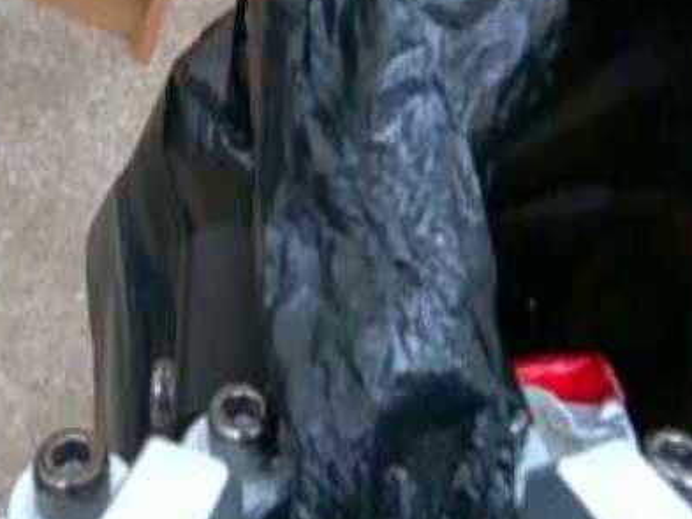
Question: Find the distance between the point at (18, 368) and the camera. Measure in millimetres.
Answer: 494

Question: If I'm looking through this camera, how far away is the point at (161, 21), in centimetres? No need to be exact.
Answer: 66

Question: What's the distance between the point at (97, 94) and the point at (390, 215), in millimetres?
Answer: 575

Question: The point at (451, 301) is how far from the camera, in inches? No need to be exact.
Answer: 4

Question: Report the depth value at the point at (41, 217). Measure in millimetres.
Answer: 554

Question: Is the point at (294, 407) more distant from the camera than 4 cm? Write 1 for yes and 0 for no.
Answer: 1

